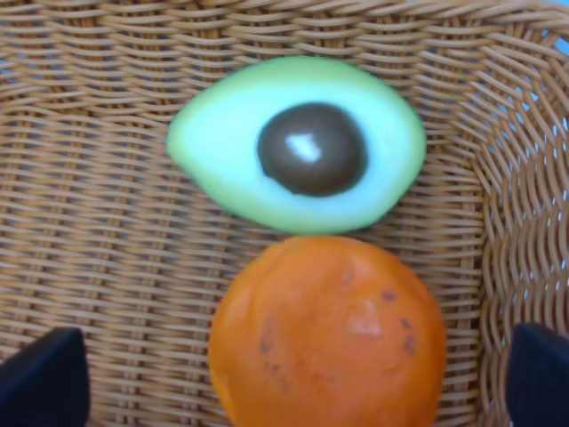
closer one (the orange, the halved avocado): the orange
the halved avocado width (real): 7.5cm
